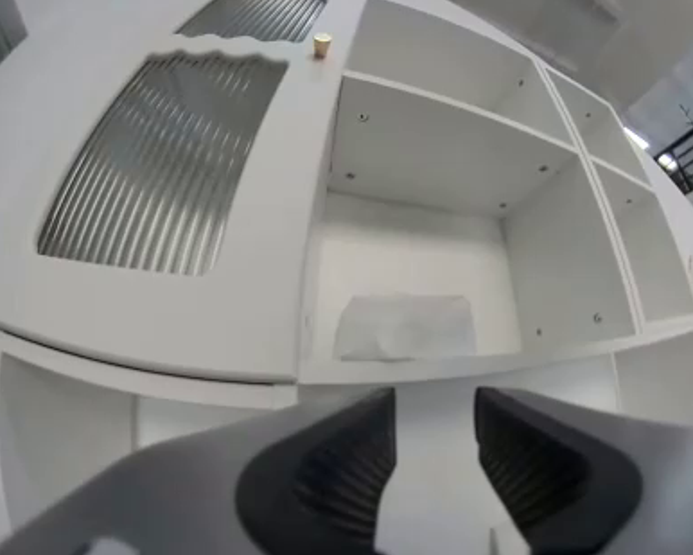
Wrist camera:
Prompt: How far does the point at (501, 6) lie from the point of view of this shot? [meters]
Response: ~2.447 meters

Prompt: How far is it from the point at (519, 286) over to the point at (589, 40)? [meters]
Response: ~5.433 meters

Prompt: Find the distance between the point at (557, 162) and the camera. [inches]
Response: ~13.4 inches

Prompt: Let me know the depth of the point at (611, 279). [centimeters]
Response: ~25.7 centimeters

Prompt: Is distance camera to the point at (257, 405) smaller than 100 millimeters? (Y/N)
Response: N

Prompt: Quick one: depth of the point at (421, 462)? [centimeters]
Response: ~37.3 centimeters

